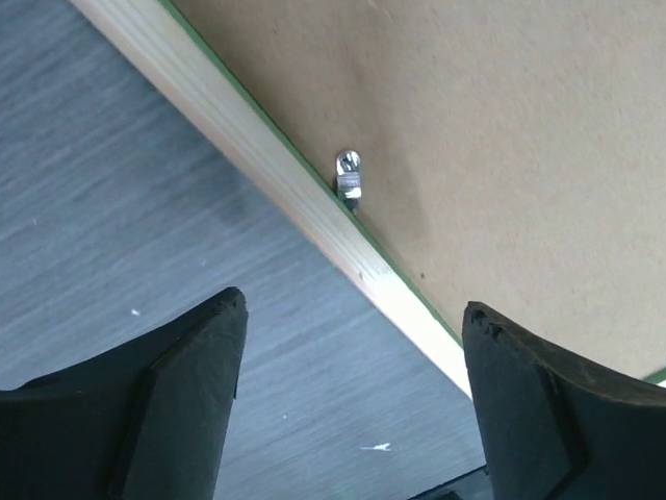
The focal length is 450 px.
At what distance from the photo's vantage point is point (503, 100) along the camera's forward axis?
0.456ft

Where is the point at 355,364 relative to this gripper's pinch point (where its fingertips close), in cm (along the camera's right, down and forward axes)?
(0.5, 4.0, 8.3)

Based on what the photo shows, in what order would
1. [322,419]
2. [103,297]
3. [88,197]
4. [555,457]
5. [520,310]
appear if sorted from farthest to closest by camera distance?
[322,419]
[520,310]
[103,297]
[88,197]
[555,457]

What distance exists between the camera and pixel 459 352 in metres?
0.22

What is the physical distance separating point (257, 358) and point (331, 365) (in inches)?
1.50

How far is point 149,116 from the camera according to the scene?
5.37 inches

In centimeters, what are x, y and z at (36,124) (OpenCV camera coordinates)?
(-8.4, -3.6, 13.3)

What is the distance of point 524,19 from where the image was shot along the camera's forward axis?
0.407 feet

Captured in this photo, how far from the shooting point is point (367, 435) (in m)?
0.28

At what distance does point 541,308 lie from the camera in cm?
21.3

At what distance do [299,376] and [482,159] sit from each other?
5.54 inches

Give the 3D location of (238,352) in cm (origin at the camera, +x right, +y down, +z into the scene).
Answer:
(-2.9, 3.2, 14.4)

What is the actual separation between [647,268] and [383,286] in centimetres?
13.6

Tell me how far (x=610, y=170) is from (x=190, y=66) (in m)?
0.15

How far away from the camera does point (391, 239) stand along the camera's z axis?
0.552 ft

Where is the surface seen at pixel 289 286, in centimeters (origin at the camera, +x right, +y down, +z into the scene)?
(-1.8, 1.5, 19.0)

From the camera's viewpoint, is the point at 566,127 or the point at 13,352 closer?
the point at 566,127

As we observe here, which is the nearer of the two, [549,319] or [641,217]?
[641,217]

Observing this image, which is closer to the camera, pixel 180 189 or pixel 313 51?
pixel 313 51

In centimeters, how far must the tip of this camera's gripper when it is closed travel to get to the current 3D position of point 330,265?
3.9

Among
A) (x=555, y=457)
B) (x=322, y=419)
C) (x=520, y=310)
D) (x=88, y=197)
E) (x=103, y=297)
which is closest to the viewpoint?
(x=555, y=457)

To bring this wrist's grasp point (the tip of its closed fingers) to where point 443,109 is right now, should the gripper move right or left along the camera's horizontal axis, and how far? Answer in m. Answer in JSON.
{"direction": "right", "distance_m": 0.027}

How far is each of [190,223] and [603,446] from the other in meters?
0.14

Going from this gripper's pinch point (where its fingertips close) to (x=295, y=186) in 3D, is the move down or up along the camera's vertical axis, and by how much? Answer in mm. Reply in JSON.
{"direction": "up", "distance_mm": 38}

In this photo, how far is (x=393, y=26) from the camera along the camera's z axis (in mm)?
120

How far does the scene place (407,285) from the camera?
0.599 feet

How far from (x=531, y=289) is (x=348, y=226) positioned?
0.10 metres
